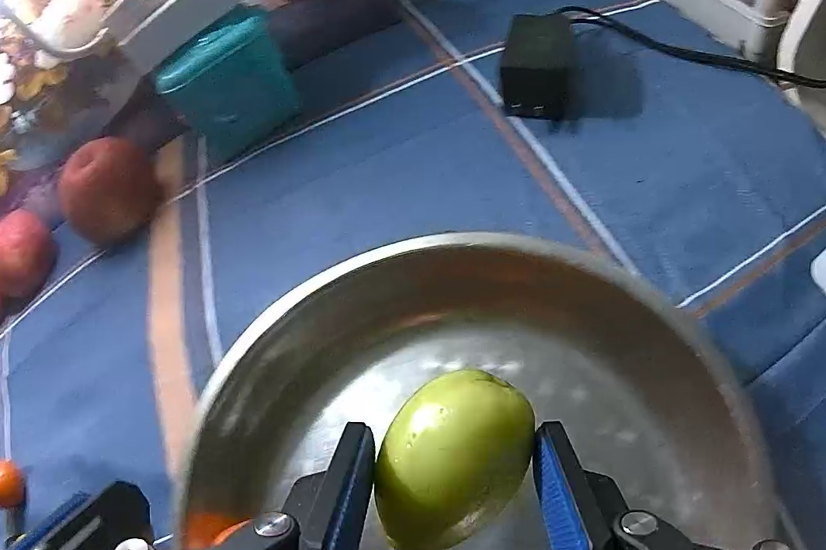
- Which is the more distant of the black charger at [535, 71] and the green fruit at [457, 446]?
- the black charger
